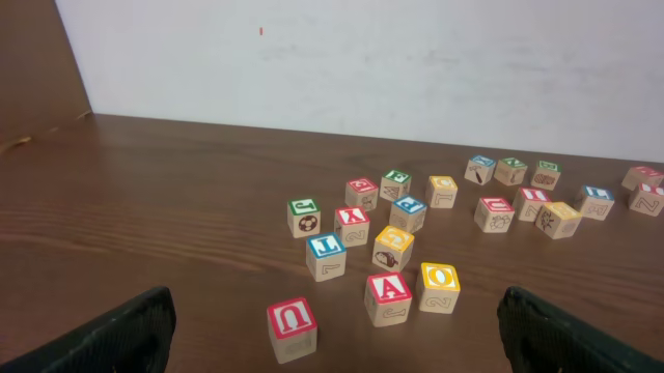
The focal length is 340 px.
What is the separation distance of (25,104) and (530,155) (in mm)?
846

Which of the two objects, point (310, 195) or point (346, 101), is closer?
point (310, 195)

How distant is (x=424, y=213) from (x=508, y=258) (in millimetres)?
99

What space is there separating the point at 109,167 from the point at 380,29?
455 millimetres

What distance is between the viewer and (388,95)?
1.906ft

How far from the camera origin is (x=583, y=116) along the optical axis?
1.834 feet

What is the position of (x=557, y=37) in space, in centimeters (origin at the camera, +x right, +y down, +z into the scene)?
(33.7, -22.6, 50.4)

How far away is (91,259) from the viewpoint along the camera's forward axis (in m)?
0.33

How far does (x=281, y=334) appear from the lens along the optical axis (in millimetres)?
236

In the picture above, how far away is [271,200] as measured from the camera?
428 mm

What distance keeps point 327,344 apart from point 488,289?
0.539 ft

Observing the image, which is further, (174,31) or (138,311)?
(174,31)

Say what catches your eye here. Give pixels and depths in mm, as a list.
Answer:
- block (389,290): 274 mm
- white wall (362,62): 558 mm

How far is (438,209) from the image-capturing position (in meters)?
0.43

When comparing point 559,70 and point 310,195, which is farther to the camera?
point 559,70

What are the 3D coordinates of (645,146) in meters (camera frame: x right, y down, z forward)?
(0.535, -0.070, 0.574)

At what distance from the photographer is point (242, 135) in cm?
60.0

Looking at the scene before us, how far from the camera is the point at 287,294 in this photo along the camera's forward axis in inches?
11.95
